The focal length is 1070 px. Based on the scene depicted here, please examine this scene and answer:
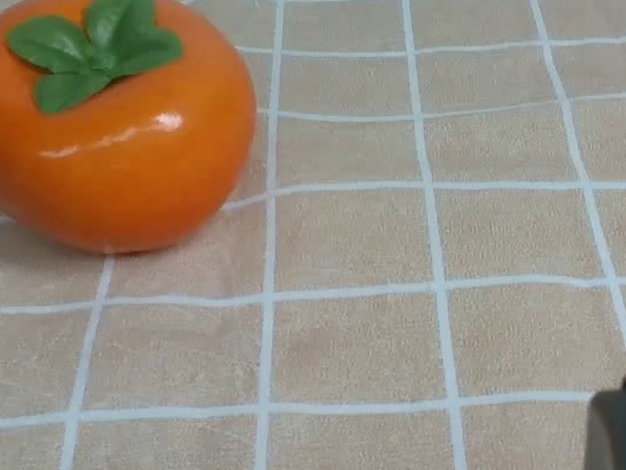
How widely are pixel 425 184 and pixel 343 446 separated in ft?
0.331

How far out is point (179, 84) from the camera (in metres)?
0.291

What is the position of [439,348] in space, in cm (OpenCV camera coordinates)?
(3.4, 3.1, 28.9)

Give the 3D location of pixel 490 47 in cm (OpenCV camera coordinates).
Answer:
(6.5, -6.8, 38.8)

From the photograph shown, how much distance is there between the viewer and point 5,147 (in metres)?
0.289

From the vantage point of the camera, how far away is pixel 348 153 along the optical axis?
0.350 m

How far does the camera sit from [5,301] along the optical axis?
1.031 ft

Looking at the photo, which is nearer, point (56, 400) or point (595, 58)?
point (56, 400)

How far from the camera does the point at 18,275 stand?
1.055ft

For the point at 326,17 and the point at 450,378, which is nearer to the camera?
the point at 450,378

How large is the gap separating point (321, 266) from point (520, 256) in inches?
2.28

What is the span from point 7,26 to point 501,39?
0.178 m

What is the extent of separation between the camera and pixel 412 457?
266 millimetres

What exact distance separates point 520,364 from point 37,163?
138 mm

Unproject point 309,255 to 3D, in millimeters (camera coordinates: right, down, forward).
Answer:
(-1, 6, 317)

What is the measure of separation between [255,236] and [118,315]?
0.157ft

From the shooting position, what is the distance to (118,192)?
0.942ft

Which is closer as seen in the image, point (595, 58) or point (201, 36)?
point (201, 36)

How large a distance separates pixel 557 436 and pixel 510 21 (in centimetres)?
18.6

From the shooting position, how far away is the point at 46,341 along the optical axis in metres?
0.300

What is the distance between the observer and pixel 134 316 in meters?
0.305
